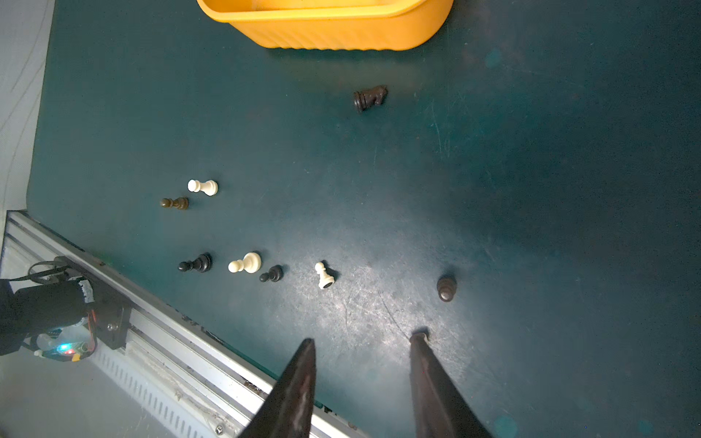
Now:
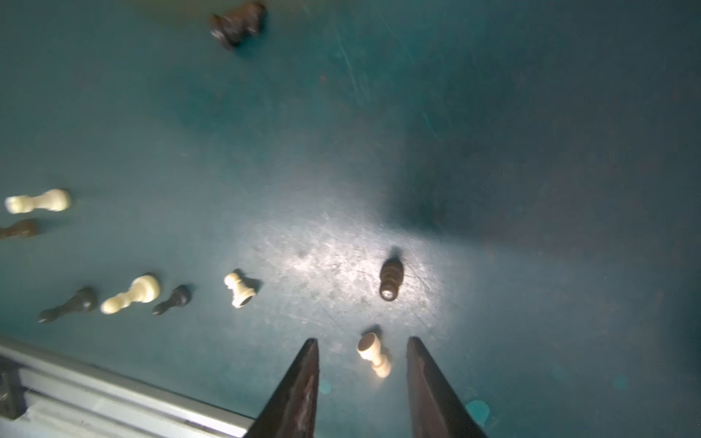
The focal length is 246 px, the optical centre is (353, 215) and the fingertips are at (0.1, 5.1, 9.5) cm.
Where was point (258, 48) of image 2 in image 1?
[377, 114]
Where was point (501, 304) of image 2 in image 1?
[535, 330]
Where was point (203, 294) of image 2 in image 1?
[293, 274]
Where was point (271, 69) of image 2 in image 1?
[383, 128]
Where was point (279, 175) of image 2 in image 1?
[372, 197]
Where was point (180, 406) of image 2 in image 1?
[244, 368]
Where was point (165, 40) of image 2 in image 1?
[318, 100]
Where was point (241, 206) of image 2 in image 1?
[338, 214]
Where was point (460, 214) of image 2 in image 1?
[507, 249]
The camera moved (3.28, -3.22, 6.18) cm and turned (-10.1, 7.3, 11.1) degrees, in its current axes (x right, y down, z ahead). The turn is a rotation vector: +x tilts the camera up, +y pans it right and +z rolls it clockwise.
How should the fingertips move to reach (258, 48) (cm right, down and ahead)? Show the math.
Same point in image 1: (377, 114)
Lens distortion: small
With the camera's turn undone = (377, 114) rotated by (10.1, -7.3, -11.1) degrees = (320, 59)
Shift in x = 320 - 258 = 62 px
Pixels from centre = 320 - 353 = -33 px
Depth = (focal length × move right - pixels from centre × move ahead) / shift = (246 × 3.28 - (-33) × 6.18) / 62 = (806.88 - (-203.94)) / 62 = 1010.82 / 62 = 16.3 cm
Right of the camera ≈ -6.4 cm
Down from the camera ≈ -10.4 cm
Offset = (right, down, depth) - fingertips = (-6.4, -10.4, 16.3) - (0.1, 5.1, 9.5) = (-6.5, -15.5, 6.8) cm
Would closing now pinch that exact spot? no
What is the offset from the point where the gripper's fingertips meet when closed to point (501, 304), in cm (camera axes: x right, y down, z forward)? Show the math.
Same point in image 1: (535, 330)
Lens distortion: small
With the camera's turn undone = (535, 330) rotated by (10.1, -7.3, -11.1) degrees = (495, 245)
Shift in y = 245 - 304 = -59 px
Pixels from centre = 245 - 215 = 30 px
Depth = (focal length × move down - pixels from centre × move ahead) / shift = (246 × (-3.22) - 30 × 6.18) / (-59) = (-792.12 - 185.4) / (-59) = -977.52 / (-59) = 16.6 cm
Right of the camera ≈ 9.9 cm
Down from the camera ≈ 5.6 cm
Offset = (right, down, depth) - fingertips = (9.9, 5.6, 16.6) - (0.1, 5.1, 9.5) = (9.8, 0.5, 7.1) cm
Would closing now pinch that exact spot? no
